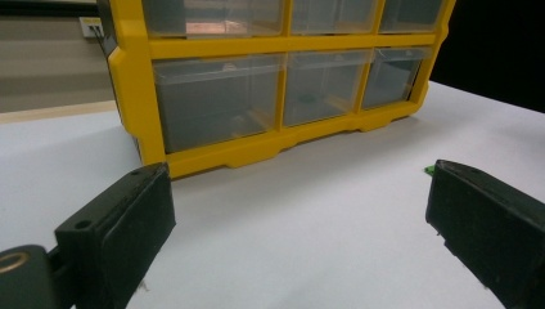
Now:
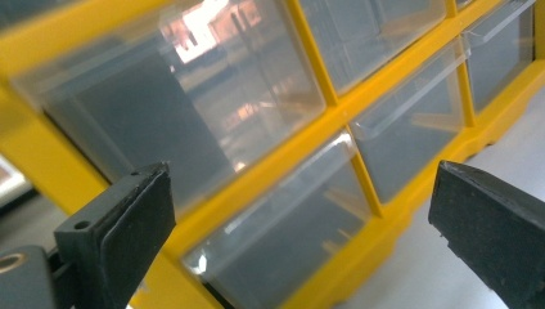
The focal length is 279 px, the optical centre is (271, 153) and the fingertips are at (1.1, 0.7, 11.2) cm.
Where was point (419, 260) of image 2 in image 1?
[287, 164]
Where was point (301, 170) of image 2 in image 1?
[247, 59]
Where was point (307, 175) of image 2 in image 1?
[250, 64]
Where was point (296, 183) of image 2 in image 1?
[241, 62]
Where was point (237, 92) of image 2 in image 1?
out of view
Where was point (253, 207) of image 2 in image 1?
[208, 60]
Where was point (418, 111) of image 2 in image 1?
[331, 93]
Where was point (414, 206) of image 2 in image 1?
[300, 137]
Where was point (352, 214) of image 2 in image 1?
[261, 125]
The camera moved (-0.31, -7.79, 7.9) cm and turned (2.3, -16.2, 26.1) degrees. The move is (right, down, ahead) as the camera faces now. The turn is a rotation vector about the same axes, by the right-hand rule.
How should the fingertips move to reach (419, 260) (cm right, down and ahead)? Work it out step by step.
Match in image 1: (287, 164)
Lens distortion: small
With the camera's turn undone = (287, 164) rotated by (-2.3, 16.2, -26.1) degrees = (373, 149)
Parallax in y = 149 - 260 = -111 px
Pixels from centre = 149 - 153 = -4 px
Depth = (focal length * move down - pixels from centre * move ahead) / parallax = (279 * (-7.79) - (-4) * 7.9) / (-111) = (-2173.41 - (-31.6)) / (-111) = -2141.81 / (-111) = 19.3 cm
Right of the camera: about 10.4 cm
Down from the camera: about 7.5 cm
From the fingertips = (right, down, depth) - fingertips = (10.4, 7.5, 19.3) - (1.1, 0.7, 11.2) = (9.3, 6.8, 8.1) cm
Would closing now pinch that exact spot? no
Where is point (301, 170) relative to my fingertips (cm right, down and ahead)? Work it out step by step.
Match in image 1: (247, 59)
Lens distortion: small
With the camera's turn undone = (247, 59) rotated by (-2.3, 16.2, -26.1) degrees = (287, 74)
Parallax in y = 74 - 170 = -96 px
Pixels from centre = 74 - 153 = -79 px
Depth = (focal length * move down - pixels from centre * move ahead) / parallax = (279 * (-7.79) - (-79) * 7.9) / (-96) = (-2173.41 - (-624.1)) / (-96) = -1549.31 / (-96) = 16.1 cm
Right of the camera = (x - centre x) * depth / focal length = (301 - 271) * 16.1 / 279 = 1.7 cm
Down from the camera = (y - centre y) * depth / focal length = (170 - 153) * 16.1 / 279 = 1.0 cm
From the fingertips = (right, down, depth) - fingertips = (1.7, 1.0, 16.1) - (1.1, 0.7, 11.2) = (0.6, 0.3, 4.9) cm
Would closing now pinch that exact spot? no
